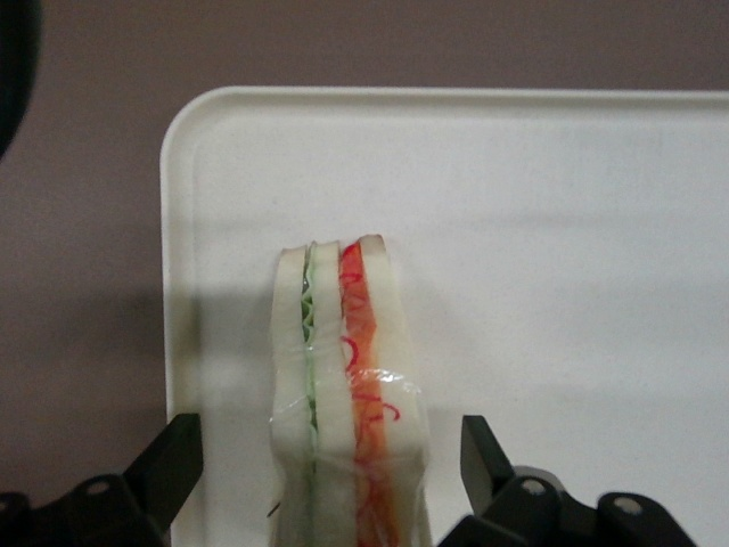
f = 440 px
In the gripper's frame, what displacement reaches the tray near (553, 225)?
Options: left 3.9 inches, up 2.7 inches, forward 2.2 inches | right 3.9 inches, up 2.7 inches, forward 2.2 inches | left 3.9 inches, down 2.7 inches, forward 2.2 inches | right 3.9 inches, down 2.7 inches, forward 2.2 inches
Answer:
right 3.9 inches, up 2.7 inches, forward 2.2 inches
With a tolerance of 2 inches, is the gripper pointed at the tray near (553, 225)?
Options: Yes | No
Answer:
No
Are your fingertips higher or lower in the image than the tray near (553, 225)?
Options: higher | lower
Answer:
lower
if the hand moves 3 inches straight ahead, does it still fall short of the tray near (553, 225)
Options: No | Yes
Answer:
No
